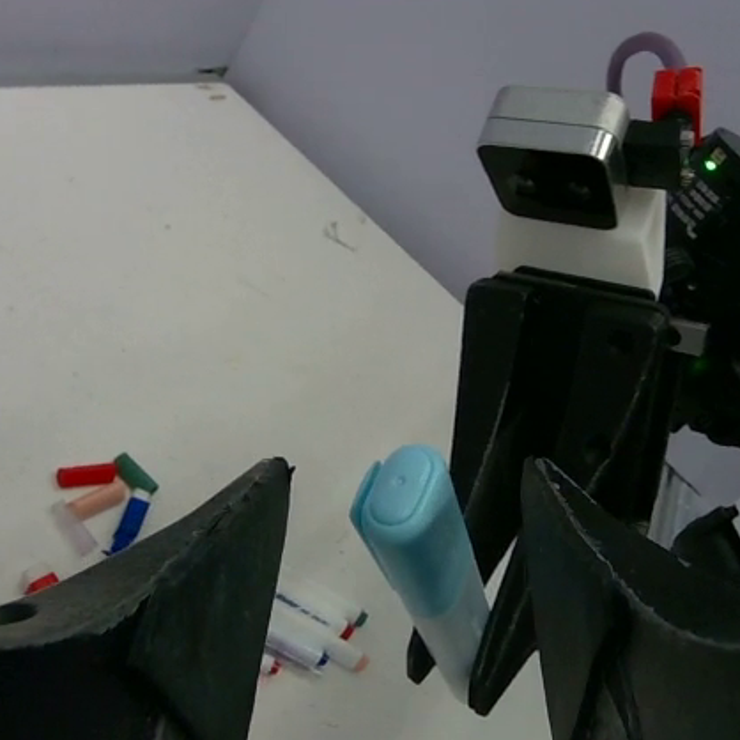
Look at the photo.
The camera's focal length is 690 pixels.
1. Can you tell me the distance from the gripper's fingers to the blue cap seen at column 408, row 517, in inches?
0.7 in
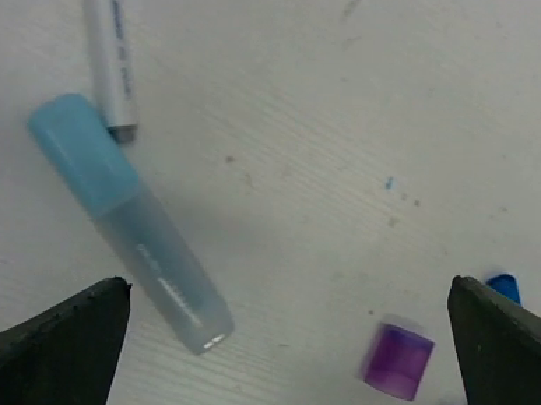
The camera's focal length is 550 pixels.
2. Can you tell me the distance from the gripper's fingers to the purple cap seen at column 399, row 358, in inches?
5.2 in
